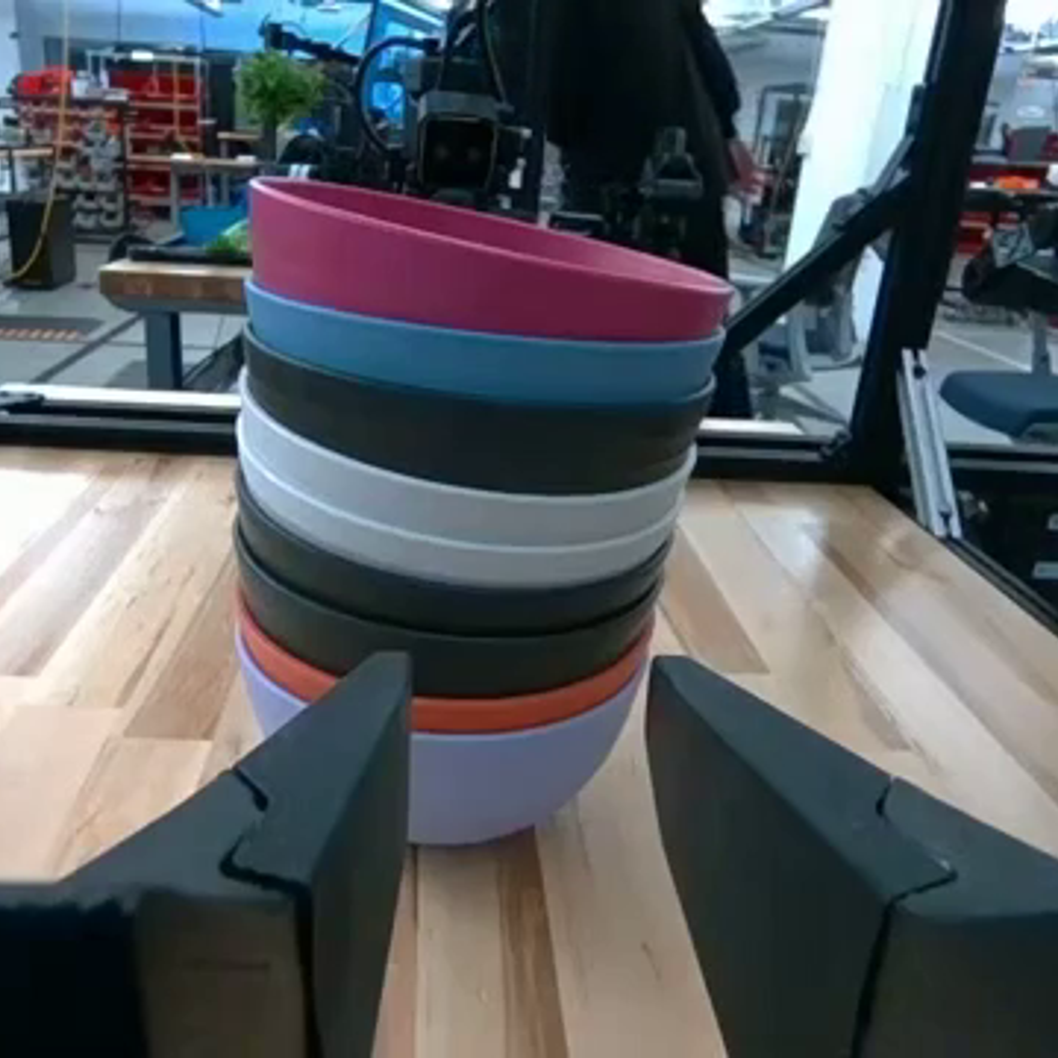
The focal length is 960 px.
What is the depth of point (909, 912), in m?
0.06
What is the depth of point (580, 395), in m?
0.23
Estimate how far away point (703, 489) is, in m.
0.75
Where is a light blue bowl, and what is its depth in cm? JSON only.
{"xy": [456, 362], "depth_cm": 22.6}
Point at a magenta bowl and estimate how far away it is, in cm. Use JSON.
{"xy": [357, 251], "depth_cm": 22.2}
